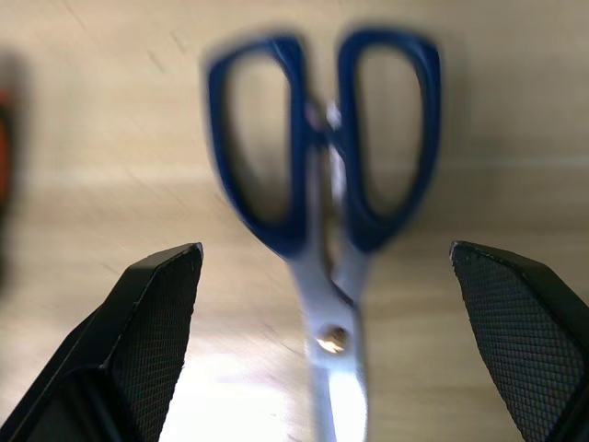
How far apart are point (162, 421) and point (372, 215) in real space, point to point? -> 9.1 cm
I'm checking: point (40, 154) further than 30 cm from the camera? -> no
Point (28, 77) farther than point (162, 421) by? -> 7.3 cm
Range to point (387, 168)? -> 13.5 cm
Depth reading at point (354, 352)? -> 13.2 cm
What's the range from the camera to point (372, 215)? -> 13.1 cm
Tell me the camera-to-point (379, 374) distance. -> 13.1 cm
